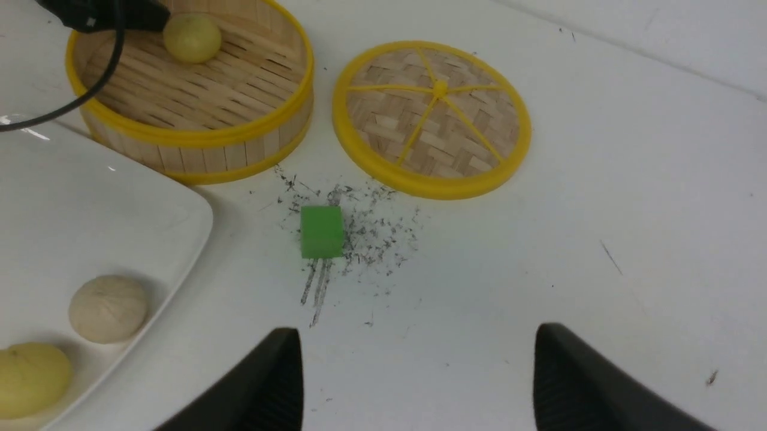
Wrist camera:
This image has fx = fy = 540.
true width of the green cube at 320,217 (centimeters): 4
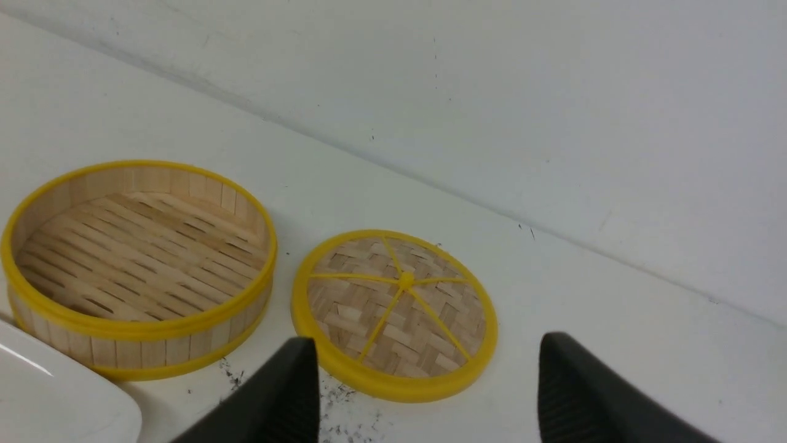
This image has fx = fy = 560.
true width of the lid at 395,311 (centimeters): 21
